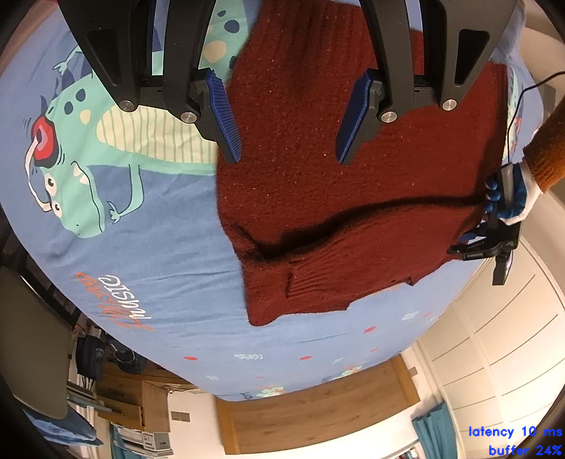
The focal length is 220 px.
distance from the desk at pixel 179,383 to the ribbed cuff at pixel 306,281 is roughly 146.4 cm
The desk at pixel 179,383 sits 103.1 cm from the camera.
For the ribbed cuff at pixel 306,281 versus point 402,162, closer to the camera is point 402,162.
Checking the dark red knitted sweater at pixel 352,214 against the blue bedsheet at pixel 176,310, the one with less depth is the dark red knitted sweater.
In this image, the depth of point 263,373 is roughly 72.5 cm.
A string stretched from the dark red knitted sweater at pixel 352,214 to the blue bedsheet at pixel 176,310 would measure 33.1 cm.
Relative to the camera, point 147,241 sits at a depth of 22.9 cm.
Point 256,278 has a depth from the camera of 25.5 cm.
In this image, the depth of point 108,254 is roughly 22.5 cm.
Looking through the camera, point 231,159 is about 10.6 cm away.
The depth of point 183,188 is 20.0 cm.
